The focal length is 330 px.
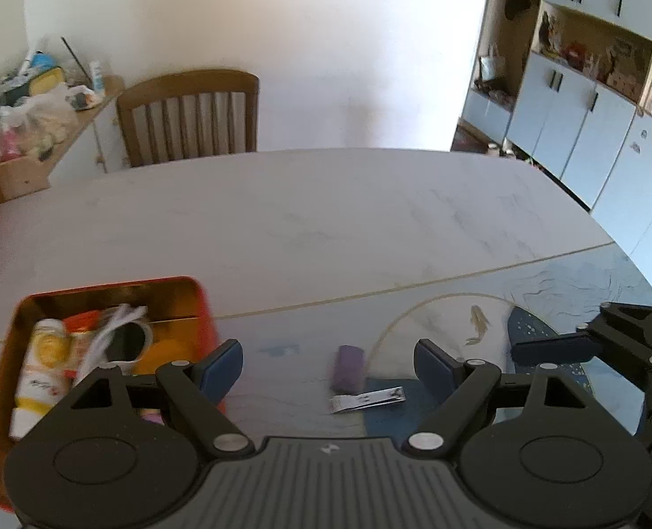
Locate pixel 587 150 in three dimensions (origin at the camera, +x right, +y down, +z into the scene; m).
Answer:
(1.692, -0.743, 1.568)

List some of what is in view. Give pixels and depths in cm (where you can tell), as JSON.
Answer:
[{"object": "wooden chair", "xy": [190, 115], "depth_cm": 92.8}, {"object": "red tin", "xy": [205, 306], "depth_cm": 22.6}, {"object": "small purple block", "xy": [349, 366], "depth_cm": 24.7}, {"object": "orange ball", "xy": [167, 355]}, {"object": "yellow bottle", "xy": [43, 368]}, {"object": "metal nail clipper", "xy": [368, 399], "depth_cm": 23.6}]

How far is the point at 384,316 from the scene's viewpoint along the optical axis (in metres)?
0.300

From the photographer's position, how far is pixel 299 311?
29.7 cm

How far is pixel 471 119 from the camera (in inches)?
104.72

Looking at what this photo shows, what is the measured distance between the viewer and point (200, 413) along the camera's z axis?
0.070 m

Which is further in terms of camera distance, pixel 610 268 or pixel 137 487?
pixel 610 268

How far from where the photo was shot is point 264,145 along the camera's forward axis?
44.78 inches

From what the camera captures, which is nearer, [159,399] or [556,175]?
[159,399]

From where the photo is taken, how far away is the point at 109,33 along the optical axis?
2.207 ft

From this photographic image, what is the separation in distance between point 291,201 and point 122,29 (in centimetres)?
90.7

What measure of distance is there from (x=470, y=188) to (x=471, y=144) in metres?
2.453

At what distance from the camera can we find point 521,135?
7.013 feet

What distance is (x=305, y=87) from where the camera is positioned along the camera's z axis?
1023mm

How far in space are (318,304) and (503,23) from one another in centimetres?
326.7

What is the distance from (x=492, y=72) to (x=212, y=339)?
10.582 feet

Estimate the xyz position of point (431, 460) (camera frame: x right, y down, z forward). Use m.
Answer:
(0.020, 0.037, 0.052)

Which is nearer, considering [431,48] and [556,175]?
[431,48]
